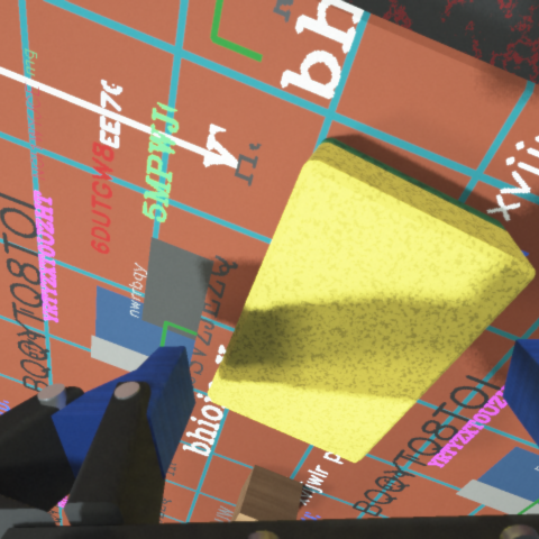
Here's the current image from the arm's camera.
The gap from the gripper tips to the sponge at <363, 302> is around 0.8 in.
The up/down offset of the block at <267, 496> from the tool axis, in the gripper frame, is 4.2 in down.
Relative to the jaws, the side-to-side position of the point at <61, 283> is 4.3 in to the left.
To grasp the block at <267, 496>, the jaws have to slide left.
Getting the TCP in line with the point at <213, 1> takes 1.3 in to the left and 3.5 in up.
